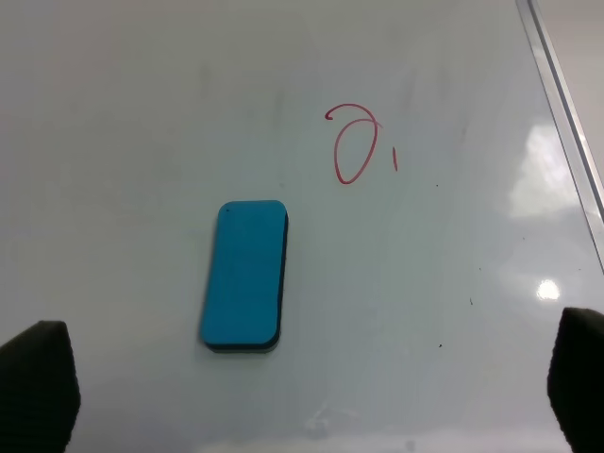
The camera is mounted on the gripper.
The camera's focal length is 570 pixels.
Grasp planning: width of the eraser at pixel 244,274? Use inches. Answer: 2.1 in
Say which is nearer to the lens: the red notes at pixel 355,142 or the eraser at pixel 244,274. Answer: the eraser
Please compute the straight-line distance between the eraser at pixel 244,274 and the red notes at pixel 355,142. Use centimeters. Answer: 14.8 cm
